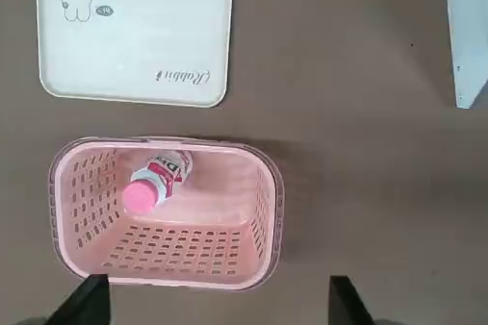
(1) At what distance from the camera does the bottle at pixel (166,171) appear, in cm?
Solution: 50 cm
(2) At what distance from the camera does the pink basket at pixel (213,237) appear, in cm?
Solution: 64 cm
